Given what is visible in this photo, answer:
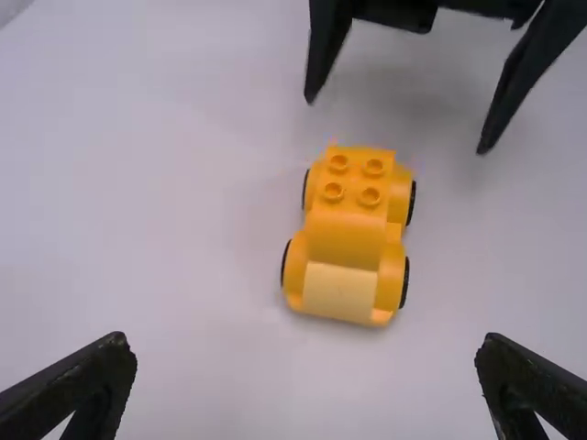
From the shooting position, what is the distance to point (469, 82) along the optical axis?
26.8cm

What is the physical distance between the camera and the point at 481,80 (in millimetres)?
269

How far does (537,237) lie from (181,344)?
7.96 inches

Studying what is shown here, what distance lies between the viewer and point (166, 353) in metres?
0.182

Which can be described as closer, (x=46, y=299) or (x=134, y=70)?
(x=46, y=299)

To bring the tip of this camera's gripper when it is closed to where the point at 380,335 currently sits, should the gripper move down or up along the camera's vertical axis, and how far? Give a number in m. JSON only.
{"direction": "down", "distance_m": 0.021}

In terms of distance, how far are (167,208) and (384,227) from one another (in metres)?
0.145

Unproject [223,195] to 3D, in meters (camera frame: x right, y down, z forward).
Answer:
(-0.050, -0.018, 0.230)

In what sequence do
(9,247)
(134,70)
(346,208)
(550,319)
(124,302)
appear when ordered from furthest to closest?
1. (134,70)
2. (9,247)
3. (124,302)
4. (550,319)
5. (346,208)

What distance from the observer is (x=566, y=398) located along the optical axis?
0.210ft

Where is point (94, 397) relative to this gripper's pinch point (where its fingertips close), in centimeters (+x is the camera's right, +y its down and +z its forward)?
(-4.7, 0.5, -1.5)

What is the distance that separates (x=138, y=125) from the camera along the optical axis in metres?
0.272

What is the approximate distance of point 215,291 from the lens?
19.7 cm

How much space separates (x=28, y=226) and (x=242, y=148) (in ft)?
0.484

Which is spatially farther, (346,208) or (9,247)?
(9,247)

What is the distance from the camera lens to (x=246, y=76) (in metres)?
0.292

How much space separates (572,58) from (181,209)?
312mm

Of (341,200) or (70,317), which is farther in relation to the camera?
(70,317)

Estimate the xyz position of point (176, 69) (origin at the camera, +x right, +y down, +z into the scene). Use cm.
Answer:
(-10.7, -13.2, 30.5)

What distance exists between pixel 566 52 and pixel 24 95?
0.445 metres

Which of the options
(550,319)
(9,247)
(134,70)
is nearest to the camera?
(550,319)

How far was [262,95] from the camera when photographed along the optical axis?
0.278 m

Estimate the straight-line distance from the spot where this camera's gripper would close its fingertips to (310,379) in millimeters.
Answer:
86

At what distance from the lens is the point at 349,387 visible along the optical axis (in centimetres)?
16.7

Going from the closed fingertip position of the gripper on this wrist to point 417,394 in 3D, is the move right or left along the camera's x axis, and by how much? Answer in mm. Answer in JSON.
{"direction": "right", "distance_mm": 53}

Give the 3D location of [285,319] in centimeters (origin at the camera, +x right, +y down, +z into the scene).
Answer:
(-0.8, 5.0, 18.6)

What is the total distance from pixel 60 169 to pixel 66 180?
1.4 cm
